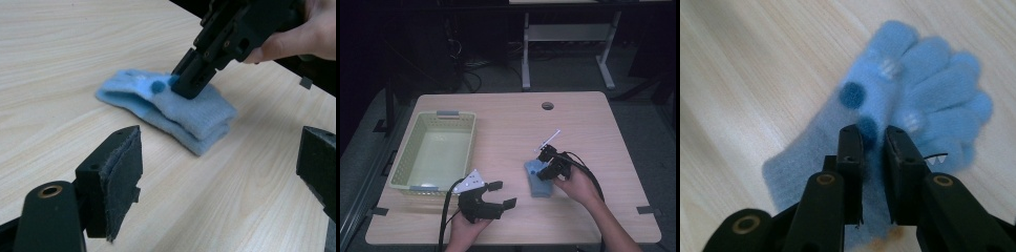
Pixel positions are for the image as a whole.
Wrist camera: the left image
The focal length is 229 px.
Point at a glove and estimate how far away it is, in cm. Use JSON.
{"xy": [199, 123], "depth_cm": 19.7}
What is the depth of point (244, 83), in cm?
34.9
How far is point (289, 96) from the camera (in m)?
0.369
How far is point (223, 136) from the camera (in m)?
0.241
